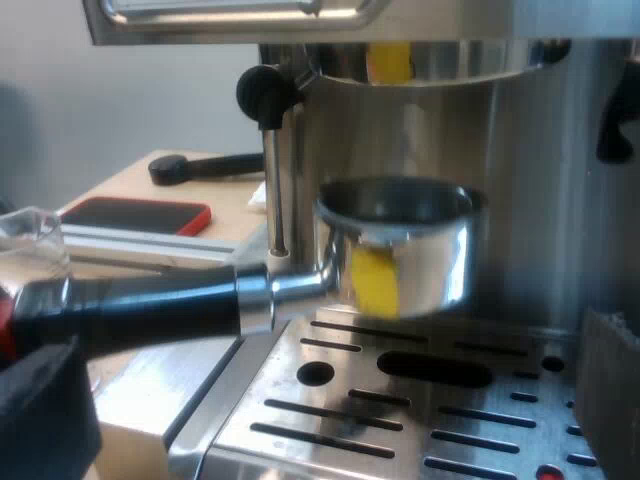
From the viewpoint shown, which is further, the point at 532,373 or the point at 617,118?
the point at 532,373

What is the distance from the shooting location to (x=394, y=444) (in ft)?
0.86

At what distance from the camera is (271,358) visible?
1.045 feet

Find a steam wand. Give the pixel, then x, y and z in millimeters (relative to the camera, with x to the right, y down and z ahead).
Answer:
(271, 180), at (-30, -37, 321)

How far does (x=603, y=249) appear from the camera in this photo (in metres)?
0.29

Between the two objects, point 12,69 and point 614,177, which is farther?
point 12,69

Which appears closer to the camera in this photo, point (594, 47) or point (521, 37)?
point (521, 37)

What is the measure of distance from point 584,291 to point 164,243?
13.53 inches

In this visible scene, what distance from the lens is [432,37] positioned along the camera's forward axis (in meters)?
0.17

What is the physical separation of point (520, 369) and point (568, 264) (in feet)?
0.19

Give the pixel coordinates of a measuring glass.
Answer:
(30, 240)

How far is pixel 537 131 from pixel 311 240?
0.13 meters

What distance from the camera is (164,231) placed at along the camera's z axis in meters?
0.55

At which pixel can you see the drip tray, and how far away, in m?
(420, 410), 0.277 m

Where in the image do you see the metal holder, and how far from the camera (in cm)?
(400, 250), 20.6 cm

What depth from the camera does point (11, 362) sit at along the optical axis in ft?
0.62

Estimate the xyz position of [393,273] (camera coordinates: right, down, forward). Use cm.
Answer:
(2.2, 0.8, 21.0)

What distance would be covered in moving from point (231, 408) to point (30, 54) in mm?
881

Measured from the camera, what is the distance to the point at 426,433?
26.5cm

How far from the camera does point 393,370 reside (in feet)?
1.02

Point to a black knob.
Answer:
(263,92)

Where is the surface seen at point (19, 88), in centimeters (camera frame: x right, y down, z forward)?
(-50.8, -26.7, 101.1)
